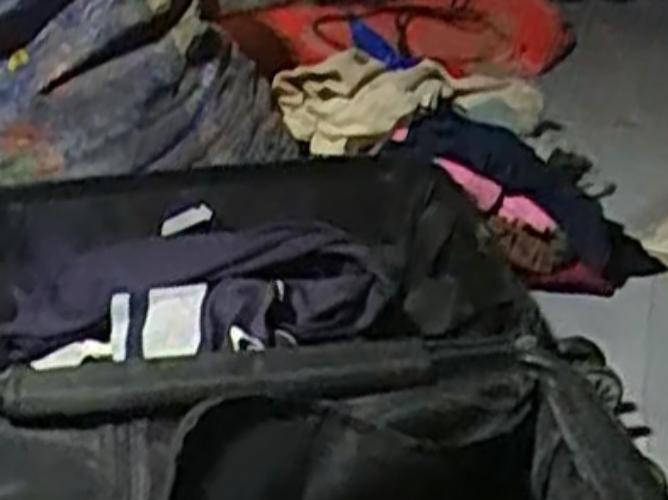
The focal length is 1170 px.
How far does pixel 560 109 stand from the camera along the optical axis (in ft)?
5.19

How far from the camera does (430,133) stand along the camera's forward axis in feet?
4.06

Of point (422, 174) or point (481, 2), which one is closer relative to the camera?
point (422, 174)

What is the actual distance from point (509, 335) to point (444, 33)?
91.0 centimetres

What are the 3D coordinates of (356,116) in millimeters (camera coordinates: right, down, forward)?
(26, -157, 1381)

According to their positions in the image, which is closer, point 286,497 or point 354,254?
point 286,497

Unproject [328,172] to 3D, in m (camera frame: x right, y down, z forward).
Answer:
(-0.006, -0.082, 1.252)

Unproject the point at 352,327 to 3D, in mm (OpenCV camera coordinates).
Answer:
(16, 67, 1033)

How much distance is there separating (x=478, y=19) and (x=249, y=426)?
3.258 ft

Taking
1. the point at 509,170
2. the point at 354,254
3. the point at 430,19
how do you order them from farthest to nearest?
the point at 430,19
the point at 509,170
the point at 354,254

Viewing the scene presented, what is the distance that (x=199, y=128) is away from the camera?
1.23 meters

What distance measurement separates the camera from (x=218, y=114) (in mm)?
1245

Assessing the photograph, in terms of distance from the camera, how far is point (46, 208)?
3.778 ft

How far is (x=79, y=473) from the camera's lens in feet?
2.60

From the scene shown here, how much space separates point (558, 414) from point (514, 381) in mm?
52

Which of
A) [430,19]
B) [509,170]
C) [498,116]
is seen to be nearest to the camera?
[509,170]

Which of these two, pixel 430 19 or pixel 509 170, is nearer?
pixel 509 170

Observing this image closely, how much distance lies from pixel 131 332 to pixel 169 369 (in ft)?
0.33

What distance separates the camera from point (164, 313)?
99.2cm

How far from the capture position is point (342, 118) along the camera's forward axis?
1402 mm

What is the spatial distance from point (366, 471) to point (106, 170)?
525mm

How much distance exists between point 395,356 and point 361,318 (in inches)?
5.89

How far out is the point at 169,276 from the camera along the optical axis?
1051 mm
